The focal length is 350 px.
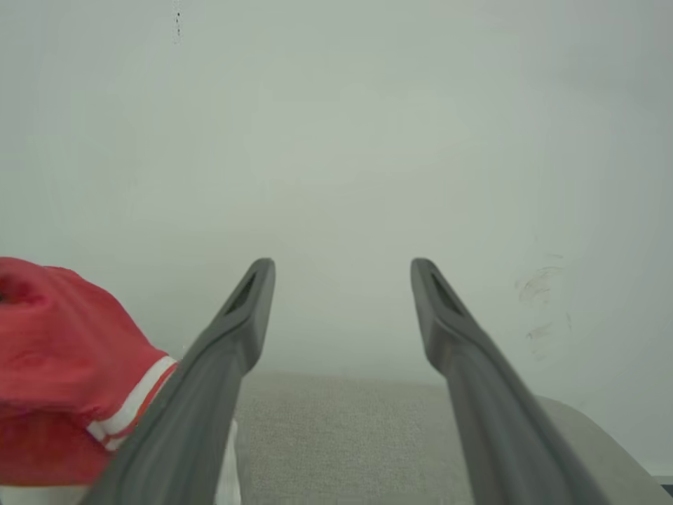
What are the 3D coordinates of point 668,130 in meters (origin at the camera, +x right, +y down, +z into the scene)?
(0.562, -0.207, 0.547)

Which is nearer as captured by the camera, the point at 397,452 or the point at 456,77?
the point at 397,452

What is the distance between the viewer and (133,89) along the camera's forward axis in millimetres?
577

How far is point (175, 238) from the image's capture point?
62.6cm

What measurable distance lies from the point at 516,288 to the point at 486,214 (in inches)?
5.84

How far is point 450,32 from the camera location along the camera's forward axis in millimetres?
535

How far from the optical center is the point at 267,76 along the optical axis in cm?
56.3

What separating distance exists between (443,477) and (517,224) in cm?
43.8

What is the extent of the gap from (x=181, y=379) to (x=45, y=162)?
76.0 centimetres

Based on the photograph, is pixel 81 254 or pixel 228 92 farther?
pixel 81 254

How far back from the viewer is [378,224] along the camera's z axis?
1.982 feet

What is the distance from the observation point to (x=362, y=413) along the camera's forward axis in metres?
0.401

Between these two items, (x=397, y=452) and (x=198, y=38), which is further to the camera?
(x=198, y=38)

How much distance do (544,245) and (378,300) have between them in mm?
311

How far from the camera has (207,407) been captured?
0.068 m

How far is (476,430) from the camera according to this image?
6.2 centimetres

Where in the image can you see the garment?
[24,379]

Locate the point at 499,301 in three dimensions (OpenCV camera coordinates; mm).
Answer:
(299, 90, 622)

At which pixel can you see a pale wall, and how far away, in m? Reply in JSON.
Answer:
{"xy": [381, 141], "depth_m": 0.576}
